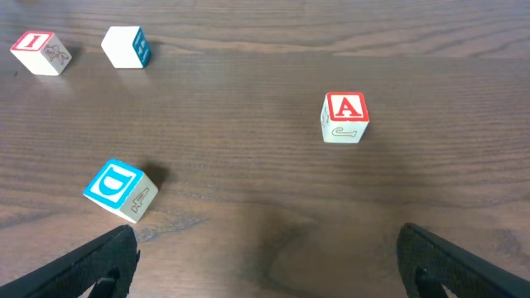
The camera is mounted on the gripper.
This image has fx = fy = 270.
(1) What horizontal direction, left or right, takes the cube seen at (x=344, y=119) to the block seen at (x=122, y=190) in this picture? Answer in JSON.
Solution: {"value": "left"}
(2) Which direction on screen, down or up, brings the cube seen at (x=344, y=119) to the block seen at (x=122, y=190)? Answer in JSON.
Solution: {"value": "down"}
